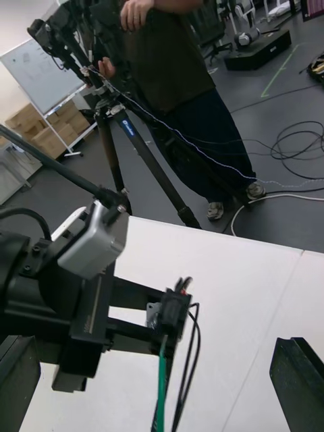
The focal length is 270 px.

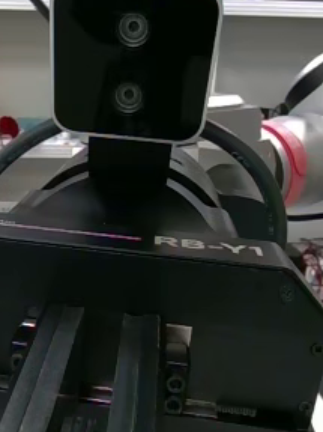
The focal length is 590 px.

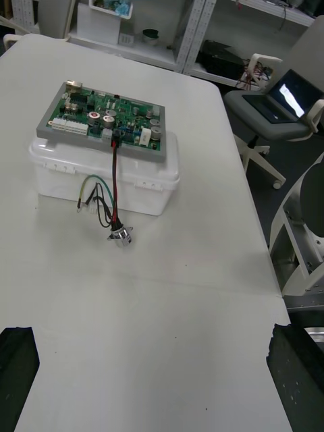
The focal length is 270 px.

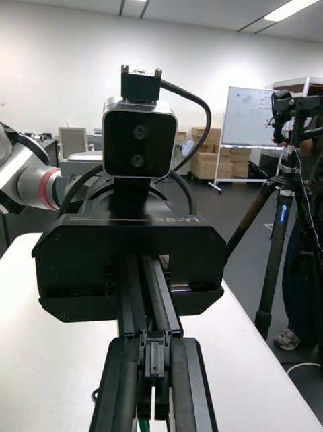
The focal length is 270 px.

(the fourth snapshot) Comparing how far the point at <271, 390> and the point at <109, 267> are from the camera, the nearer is the point at <109, 267>.
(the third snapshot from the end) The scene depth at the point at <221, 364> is 0.16 metres.
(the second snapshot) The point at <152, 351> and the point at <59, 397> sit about 0.03 metres from each other.
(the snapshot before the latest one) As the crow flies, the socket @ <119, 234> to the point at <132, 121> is 0.20 metres.
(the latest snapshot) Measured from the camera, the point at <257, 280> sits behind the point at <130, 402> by 2.11 metres.
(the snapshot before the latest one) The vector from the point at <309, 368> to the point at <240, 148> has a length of 2.02 metres.
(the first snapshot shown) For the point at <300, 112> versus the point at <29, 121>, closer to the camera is the point at <300, 112>.
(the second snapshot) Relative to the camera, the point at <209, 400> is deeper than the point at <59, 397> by 0.05 metres.
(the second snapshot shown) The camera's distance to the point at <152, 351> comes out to 0.14 metres.
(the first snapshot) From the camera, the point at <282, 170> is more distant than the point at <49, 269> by 1.62 metres.
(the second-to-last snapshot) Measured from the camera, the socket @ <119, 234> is 0.43 metres away.
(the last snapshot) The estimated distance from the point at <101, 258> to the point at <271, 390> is 0.53 metres.
